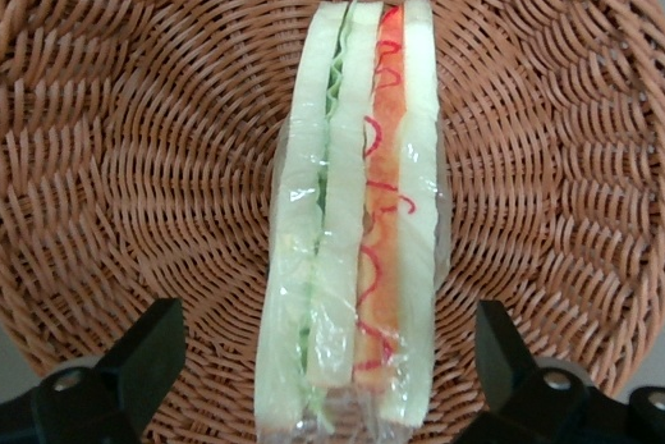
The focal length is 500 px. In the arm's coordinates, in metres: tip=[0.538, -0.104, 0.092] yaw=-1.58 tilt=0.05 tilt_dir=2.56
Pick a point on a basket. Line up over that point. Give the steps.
Basket: at (123, 118)
Where the gripper would land: (333, 307)
Gap right in the image ≈ -0.106 m
Gap up in the image ≈ 0.053 m
Image right, in the arm's axes = (cos(yaw), sin(yaw)) = (cos(-1.58), sin(-1.58)) = (-0.009, -1.000)
Image up, in the arm's axes = (-sin(yaw), cos(yaw)) = (1.000, -0.009)
Move = gap right × image right + gap up × image up = -0.106 × (-0.009, -1.000) + 0.053 × (1.000, -0.009) = (0.054, 0.106) m
New position = tip + move = (0.538, -0.104) + (0.054, 0.106) = (0.592, 0.002) m
Length of the move = √(0.054² + 0.106²) = 0.119 m
Lined up already (within 0.02 m)? 0.119 ≥ 0.02, so no
